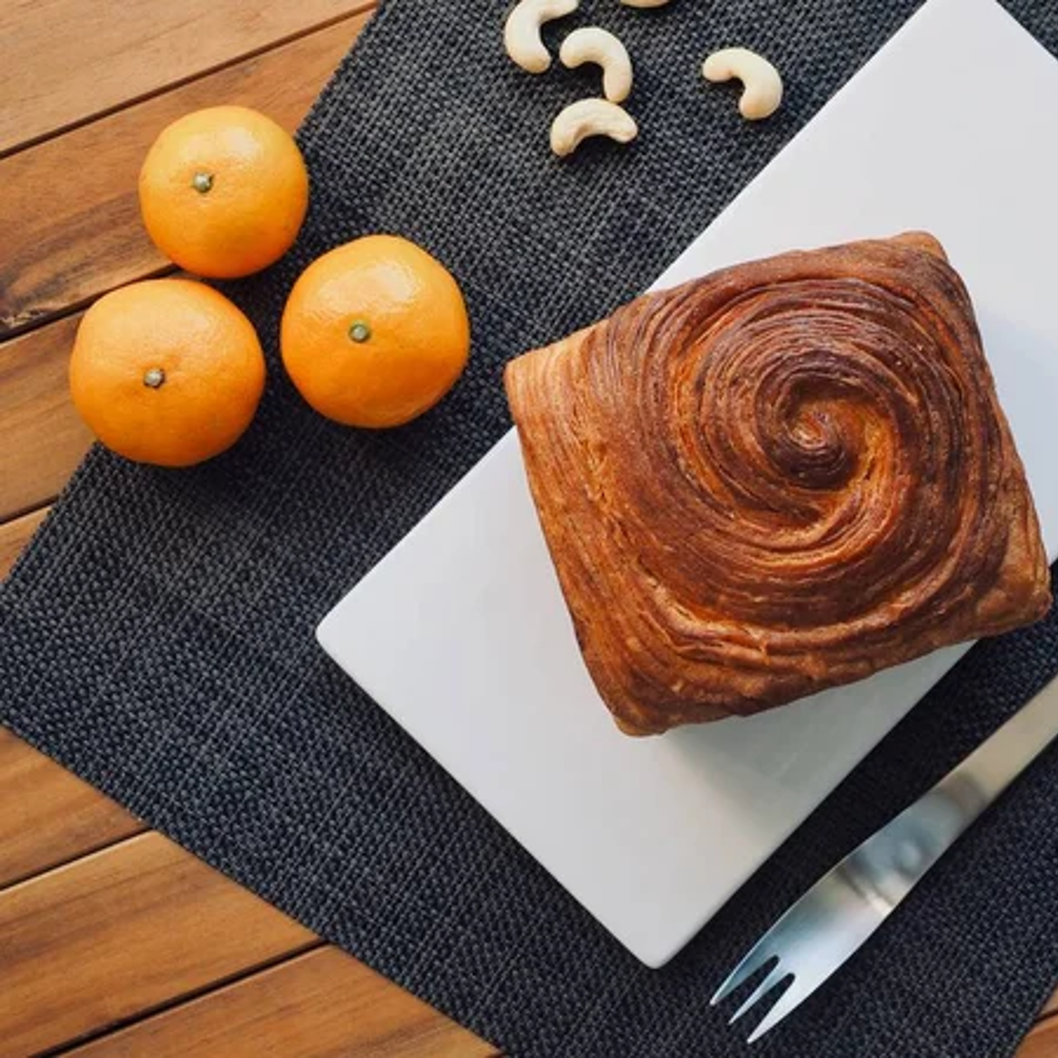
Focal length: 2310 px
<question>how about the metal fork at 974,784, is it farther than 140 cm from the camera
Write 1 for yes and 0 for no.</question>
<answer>0</answer>
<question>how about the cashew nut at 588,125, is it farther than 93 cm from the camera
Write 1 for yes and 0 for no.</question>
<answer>0</answer>
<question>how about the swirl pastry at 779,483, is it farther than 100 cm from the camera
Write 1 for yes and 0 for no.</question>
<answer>0</answer>
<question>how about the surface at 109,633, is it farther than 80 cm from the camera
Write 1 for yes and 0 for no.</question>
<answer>0</answer>
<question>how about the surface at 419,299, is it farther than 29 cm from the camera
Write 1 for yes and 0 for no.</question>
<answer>1</answer>
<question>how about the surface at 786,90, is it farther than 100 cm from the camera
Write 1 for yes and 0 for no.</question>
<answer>0</answer>
